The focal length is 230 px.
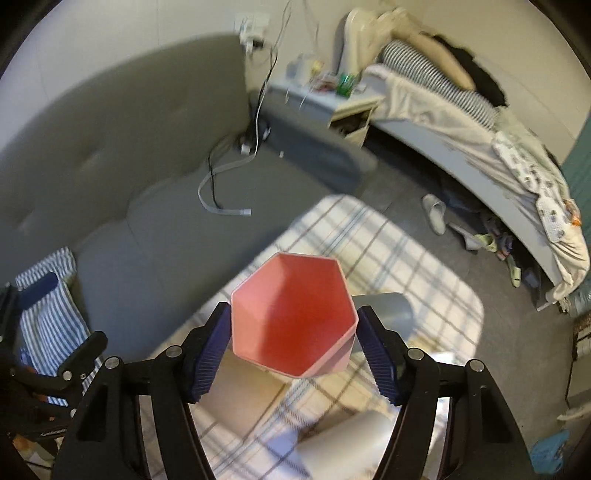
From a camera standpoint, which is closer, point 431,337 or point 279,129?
point 431,337

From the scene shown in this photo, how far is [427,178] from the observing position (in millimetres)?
1371

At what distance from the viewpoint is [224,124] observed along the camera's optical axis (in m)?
0.69

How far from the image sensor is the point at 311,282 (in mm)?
132

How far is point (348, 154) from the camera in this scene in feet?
2.07

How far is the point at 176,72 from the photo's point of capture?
44.8cm

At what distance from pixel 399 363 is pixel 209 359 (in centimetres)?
7.0

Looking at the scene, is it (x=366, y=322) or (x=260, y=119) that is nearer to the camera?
(x=366, y=322)

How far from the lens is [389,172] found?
132.3 cm

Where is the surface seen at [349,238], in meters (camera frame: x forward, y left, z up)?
(0.370, -0.089, 0.015)

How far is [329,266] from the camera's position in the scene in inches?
5.17

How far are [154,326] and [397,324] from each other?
500 mm

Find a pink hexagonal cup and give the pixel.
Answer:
[296, 322]

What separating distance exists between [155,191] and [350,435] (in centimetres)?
79.1

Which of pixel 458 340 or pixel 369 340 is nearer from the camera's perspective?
pixel 369 340

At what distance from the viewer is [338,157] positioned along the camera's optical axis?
0.65 m

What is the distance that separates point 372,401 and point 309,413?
84 mm

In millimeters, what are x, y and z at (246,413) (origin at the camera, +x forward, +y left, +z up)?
(155, 43, -143)
